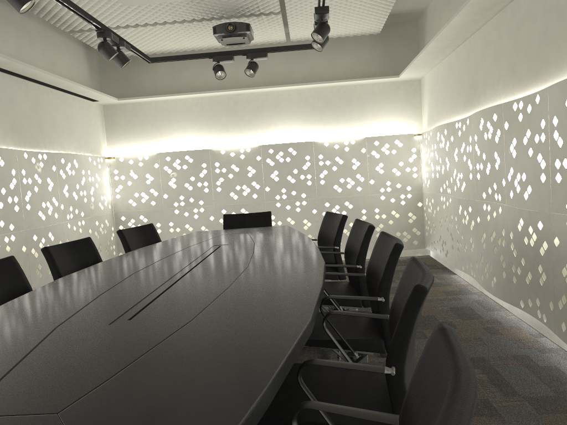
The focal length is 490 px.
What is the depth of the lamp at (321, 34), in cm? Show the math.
Endpoints: (328, 23), (313, 48)
Physical size: about 19.3 cm
Size in the image = sqrt((328 - 313)^2 + (48 - 23)^2) = 29 px
Depth = focal length * physical size / size in the image = 490 * 19.3 / 29 = 326.1 cm
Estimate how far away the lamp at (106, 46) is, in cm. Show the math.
Endpoints: (100, 28), (109, 60)
Physical size: about 21.9 cm
Size in the image = sqrt((109 - 100)^2 + (60 - 28)^2) = 33 px
Depth = focal length * physical size / size in the image = 490 * 21.9 / 33 = 325.2 cm
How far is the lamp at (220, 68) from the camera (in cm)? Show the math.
Endpoints: (222, 55), (222, 79)
Physical size: about 20.3 cm
Size in the image = 79 - 55 = 24 px
Depth = focal length * physical size / size in the image = 490 * 20.3 / 24 = 414.5 cm
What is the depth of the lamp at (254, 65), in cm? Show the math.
Endpoints: (253, 53), (253, 77)
Physical size: about 20.0 cm
Size in the image = 77 - 53 = 24 px
Depth = focal length * physical size / size in the image = 490 * 20.0 / 24 = 408.3 cm
